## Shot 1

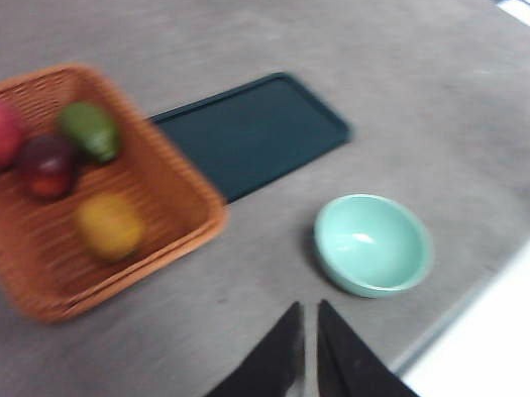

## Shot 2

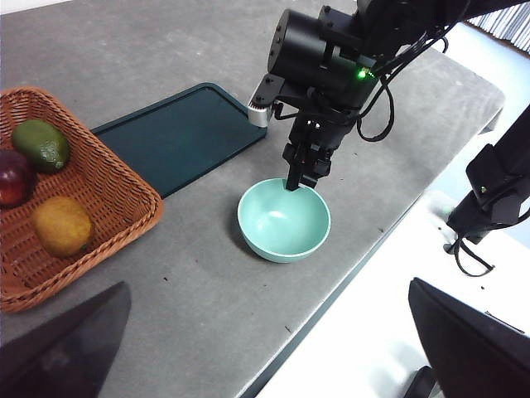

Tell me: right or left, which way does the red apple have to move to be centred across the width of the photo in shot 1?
Right.
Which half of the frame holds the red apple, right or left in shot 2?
Left.
